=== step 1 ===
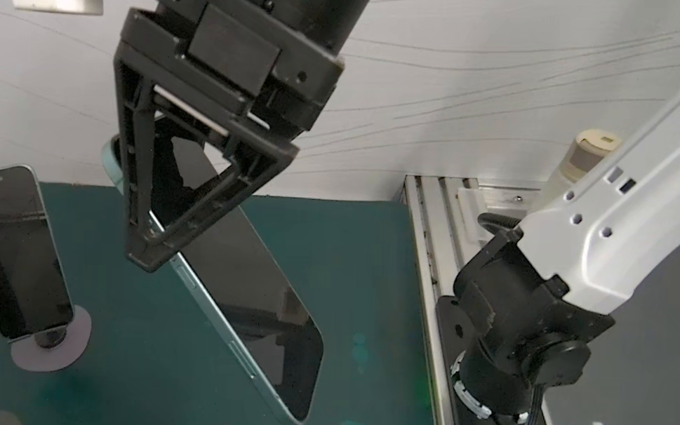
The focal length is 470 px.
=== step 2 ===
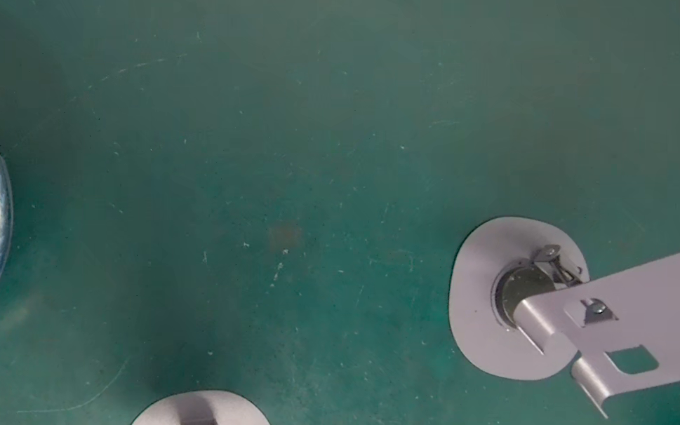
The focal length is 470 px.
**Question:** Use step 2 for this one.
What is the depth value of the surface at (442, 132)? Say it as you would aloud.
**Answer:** two hundred eighty-nine millimetres

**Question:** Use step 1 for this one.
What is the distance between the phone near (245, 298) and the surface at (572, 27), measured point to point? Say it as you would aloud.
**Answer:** five hundred fifteen millimetres

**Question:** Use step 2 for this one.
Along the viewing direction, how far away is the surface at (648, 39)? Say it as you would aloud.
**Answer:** three hundred forty-five millimetres

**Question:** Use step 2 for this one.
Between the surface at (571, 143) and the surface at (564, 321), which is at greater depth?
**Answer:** the surface at (571, 143)

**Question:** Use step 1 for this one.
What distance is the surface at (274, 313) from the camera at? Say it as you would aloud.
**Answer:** two hundred thirty-five millimetres

